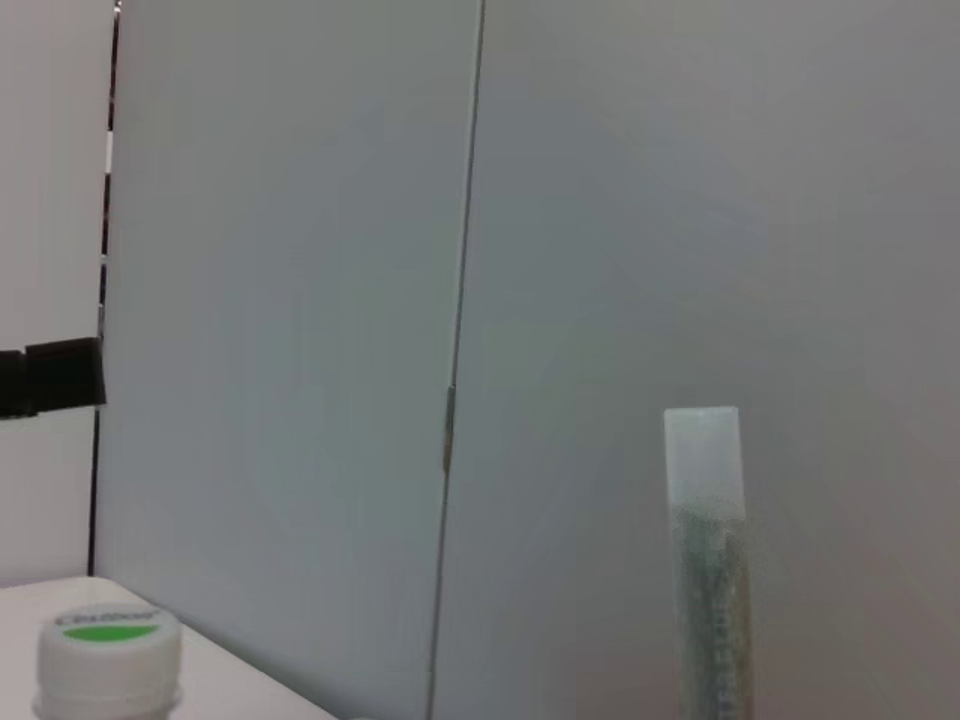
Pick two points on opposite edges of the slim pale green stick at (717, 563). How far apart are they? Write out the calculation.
Real size ≈ 3.2 cm
Edges: (675, 566), (746, 562)
Apparent size = √((746 - 675)² + (566 - 562)²) = 71 px
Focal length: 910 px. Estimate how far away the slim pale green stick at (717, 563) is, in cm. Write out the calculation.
Distance = focal length · real size / apparent size = 910 · 3.2 / 71 = 41.0 cm
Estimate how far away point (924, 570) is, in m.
0.35
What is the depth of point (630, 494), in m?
0.43
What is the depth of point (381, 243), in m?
0.55
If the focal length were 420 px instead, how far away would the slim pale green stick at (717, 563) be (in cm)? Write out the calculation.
Distance = focal length · real size / apparent size = 420 · 3.2 / 71 = 18.9 cm
